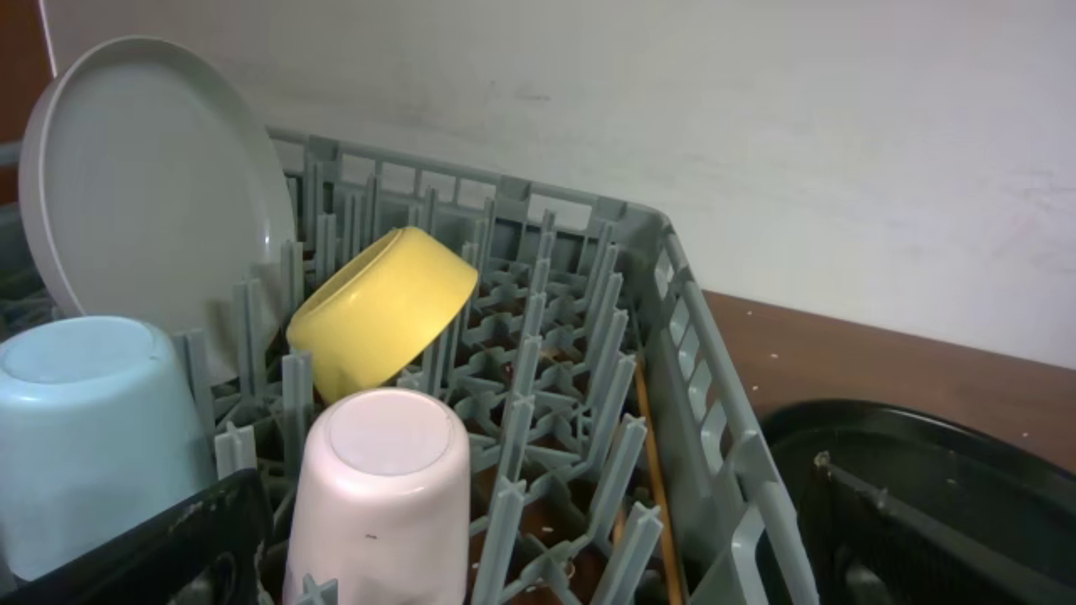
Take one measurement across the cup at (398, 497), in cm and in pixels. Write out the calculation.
Actual span: about 5.9 cm
Edge pixels: (297, 495), (467, 499)
Span in pixels = sqrt((467 - 297)^2 + (499 - 495)^2) = 170 px
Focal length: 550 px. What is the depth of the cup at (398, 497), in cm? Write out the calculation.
Distance = focal length * actual span / span in pixels = 550 * 5.9 / 170 = 19.1 cm
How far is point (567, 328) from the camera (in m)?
0.461
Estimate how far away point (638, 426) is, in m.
0.251
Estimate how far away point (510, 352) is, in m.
0.420
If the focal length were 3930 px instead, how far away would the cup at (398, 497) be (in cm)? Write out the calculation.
Distance = focal length * actual span / span in pixels = 3930 * 5.9 / 170 = 136.4 cm
